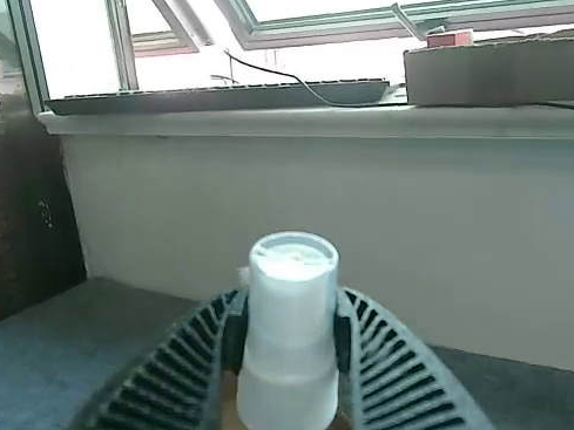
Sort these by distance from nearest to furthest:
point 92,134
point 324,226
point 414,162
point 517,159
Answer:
point 517,159 → point 414,162 → point 324,226 → point 92,134

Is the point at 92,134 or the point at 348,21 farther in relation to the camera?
the point at 348,21

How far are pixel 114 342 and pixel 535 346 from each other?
1.598ft

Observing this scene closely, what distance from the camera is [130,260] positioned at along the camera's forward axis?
818mm

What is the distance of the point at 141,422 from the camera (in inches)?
3.38

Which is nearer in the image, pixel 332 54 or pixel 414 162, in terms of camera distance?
pixel 414 162

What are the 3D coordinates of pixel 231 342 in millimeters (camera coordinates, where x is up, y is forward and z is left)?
(-27, 115, 12)

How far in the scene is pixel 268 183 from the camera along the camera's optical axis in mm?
637

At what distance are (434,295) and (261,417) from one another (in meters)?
0.476

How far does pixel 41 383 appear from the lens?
24.05 inches

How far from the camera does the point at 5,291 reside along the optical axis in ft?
2.568

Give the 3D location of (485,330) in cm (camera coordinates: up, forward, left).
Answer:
(-12.2, 55.2, -20.9)

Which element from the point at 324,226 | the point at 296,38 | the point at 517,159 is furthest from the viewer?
the point at 296,38

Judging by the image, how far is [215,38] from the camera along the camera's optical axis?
1254mm

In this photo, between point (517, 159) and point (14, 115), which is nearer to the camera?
point (517, 159)

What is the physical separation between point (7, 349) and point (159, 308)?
185 millimetres

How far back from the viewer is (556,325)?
0.511 meters

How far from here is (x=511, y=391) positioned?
0.499m

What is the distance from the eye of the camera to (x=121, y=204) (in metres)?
0.788

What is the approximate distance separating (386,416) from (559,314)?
19.35 inches

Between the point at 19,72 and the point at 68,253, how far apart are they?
0.280m

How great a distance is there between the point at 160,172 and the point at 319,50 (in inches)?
21.80

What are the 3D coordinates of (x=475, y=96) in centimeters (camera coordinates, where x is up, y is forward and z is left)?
(10.4, 45.2, -16.5)
